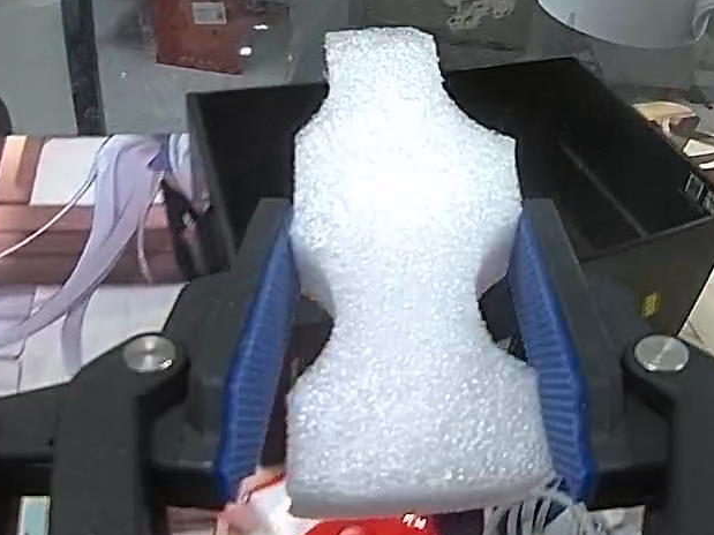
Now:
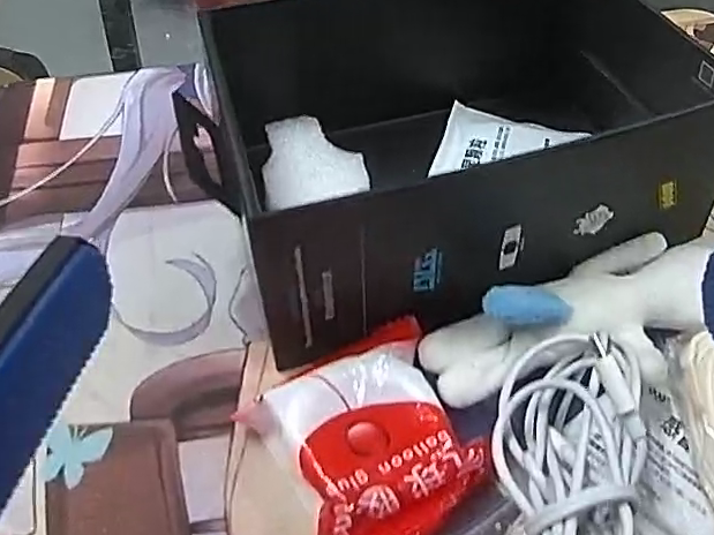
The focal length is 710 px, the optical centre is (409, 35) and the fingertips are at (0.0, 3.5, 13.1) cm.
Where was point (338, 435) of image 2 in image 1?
out of view
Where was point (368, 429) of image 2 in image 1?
[358, 534]
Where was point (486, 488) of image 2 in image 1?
out of view
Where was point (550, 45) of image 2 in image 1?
[534, 142]
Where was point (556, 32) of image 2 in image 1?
[541, 130]
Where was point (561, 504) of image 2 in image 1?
out of view
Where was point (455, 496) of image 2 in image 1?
out of view
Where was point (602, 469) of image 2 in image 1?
out of view
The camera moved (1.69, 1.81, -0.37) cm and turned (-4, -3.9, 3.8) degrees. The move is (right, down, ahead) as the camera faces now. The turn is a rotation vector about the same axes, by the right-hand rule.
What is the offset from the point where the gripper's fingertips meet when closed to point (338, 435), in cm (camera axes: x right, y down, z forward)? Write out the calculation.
Match in image 1: out of view, so can't triangulate
Estimated depth: about 17.0 cm
Right of the camera: about -1.9 cm
Down from the camera: about 10.8 cm
Offset = (right, down, depth) - fingertips = (-1.9, 10.8, 17.0) - (0.0, 3.5, 13.1) = (-1.9, 7.3, 3.9) cm
Between the fingers? no
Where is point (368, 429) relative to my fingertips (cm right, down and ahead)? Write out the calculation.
Match in image 1: (358, 534)
Lens distortion: large, but it mostly cancels out here
Without the rotation = (358, 534) rotated by (4, 3.9, -3.8) degrees = (438, 463)
Parallax in x = 438 - 368 = 70 px
Pixels from centre = 438 - 409 = 29 px
Depth = (focal length * move right - pixels from centre * move ahead) / parallax = (710 * 1.69 - 29 * (-0.37)) / 70 = (1199.9 - (-10.73)) / 70 = 1210.63 / 70 = 17.3 cm
Right of the camera: about -1.1 cm
Down from the camera: about 10.8 cm
Offset = (right, down, depth) - fingertips = (-1.1, 10.8, 17.3) - (0.0, 3.5, 13.1) = (-1.1, 7.3, 4.2) cm
Between the fingers? no
